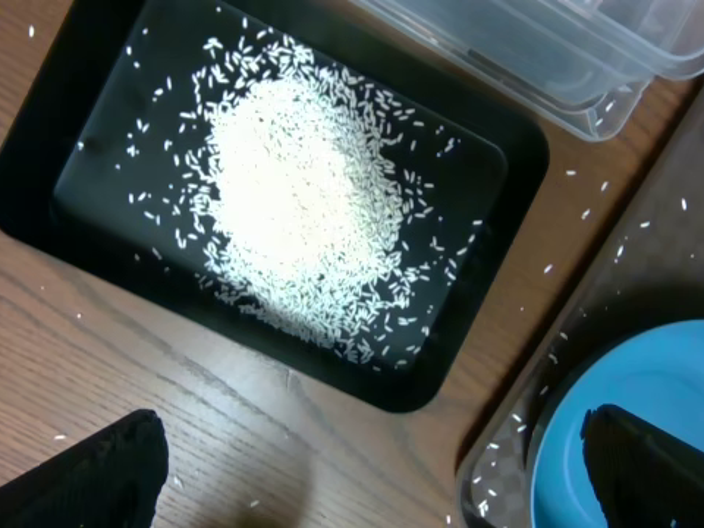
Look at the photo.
Query: Horizontally in the image, which side of the gripper is the black tray at (56, 191) on?
Result: left
Query: Suppose the gripper slides to the right. Is it moving away from the brown tray at (701, 269)?
Result: no
